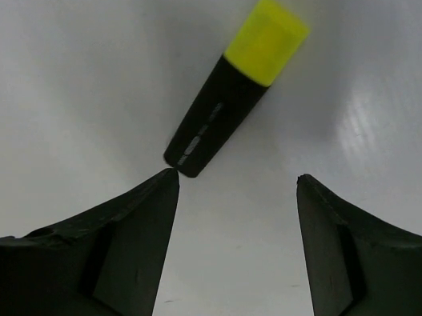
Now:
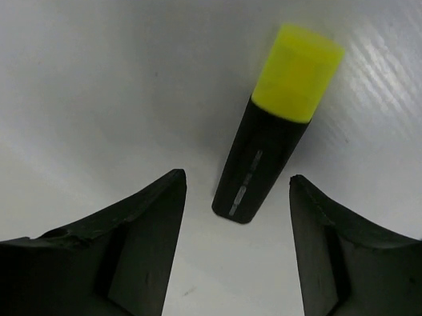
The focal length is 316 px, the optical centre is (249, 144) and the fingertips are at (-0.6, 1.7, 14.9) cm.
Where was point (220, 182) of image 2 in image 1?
[177, 132]
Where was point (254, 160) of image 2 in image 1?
[213, 112]
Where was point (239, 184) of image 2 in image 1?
[193, 134]
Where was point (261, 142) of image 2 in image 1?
[223, 95]
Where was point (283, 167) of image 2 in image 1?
[239, 123]
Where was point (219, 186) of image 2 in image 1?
[175, 135]
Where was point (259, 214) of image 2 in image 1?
[208, 168]
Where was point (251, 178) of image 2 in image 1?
[207, 129]
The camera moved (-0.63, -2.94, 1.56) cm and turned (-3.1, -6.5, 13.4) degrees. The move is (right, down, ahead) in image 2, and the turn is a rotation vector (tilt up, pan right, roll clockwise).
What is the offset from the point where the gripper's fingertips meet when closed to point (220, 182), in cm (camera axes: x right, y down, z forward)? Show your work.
Match in image 1: (177, 132)
Lens distortion: small
Without the rotation = (177, 132) rotated by (3.1, 6.5, -13.4) degrees = (211, 128)
Shift in y = 128 - 182 = -54 px
Pixels from centre = 128 - 144 = -16 px
Depth = (focal length * move down - pixels from centre * move ahead) / shift = (316 * (-2.94) - (-16) * 1.56) / (-54) = (-929.04 - (-24.96)) / (-54) = -904.08 / (-54) = 16.7 cm
Right of the camera = (x - centre x) * depth / focal length = (220 - 249) * 16.7 / 316 = -1.5 cm
Down from the camera = (y - centre y) * depth / focal length = (182 - 144) * 16.7 / 316 = 2.0 cm
Offset = (right, down, depth) - fingertips = (-1.5, 2.0, 16.7) - (-0.6, 1.7, 14.9) = (-0.9, 0.3, 1.8) cm
Is that point where the fingertips would close? maybe
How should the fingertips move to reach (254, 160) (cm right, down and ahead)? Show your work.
Match in image 1: (213, 112)
Lens distortion: small
Without the rotation = (213, 112) rotated by (3.1, 6.5, -13.4) degrees = (240, 100)
Shift in y = 100 - 160 = -60 px
Pixels from centre = 100 - 144 = -44 px
Depth = (focal length * move down - pixels from centre * move ahead) / shift = (316 * (-2.94) - (-44) * 1.56) / (-60) = (-929.04 - (-68.64)) / (-60) = -860.4 / (-60) = 14.3 cm
Right of the camera = (x - centre x) * depth / focal length = (254 - 249) * 14.3 / 316 = 0.2 cm
Down from the camera = (y - centre y) * depth / focal length = (160 - 144) * 14.3 / 316 = 0.7 cm
Offset = (right, down, depth) - fingertips = (0.2, 0.7, 14.3) - (-0.6, 1.7, 14.9) = (0.8, -1.0, -0.6) cm
Is that point where the fingertips would close? maybe
